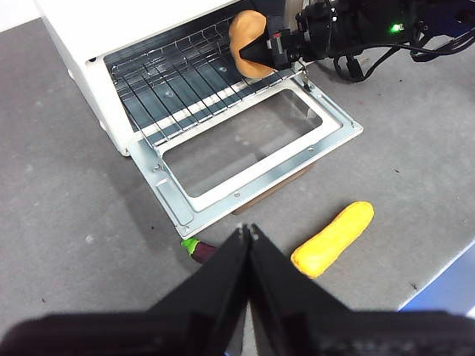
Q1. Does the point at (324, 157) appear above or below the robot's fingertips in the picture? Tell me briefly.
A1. The point at (324, 157) appears above the robot's fingertips in the picture.

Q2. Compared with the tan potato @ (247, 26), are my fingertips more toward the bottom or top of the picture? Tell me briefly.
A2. The fingertips are nearer the bottom of the picture than the tan potato @ (247, 26).

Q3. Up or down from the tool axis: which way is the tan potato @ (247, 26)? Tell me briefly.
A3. It's up.

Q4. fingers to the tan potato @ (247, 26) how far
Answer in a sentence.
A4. The gap from the gripper tips to the tan potato @ (247, 26) is around 0.42 metres.

